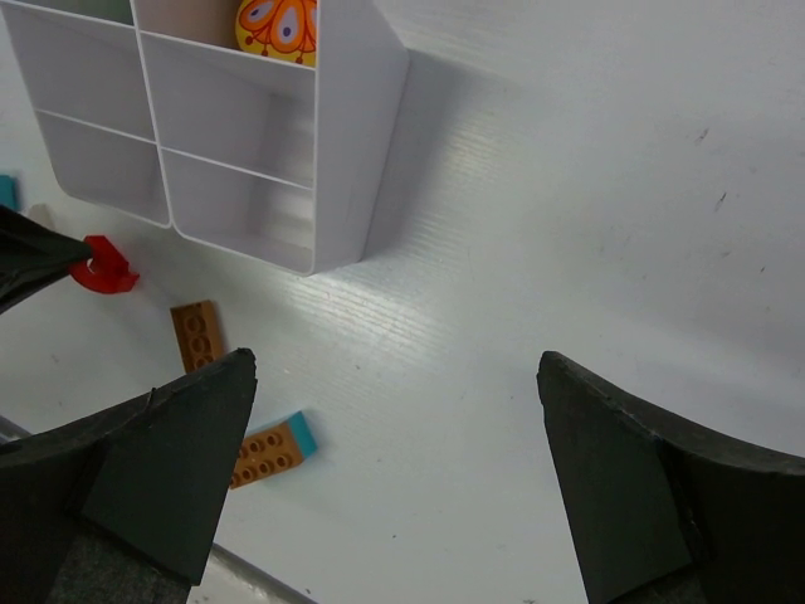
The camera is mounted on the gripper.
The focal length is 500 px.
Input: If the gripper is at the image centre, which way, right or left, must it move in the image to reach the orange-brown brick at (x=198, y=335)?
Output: left
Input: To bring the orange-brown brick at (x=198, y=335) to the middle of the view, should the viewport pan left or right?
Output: left
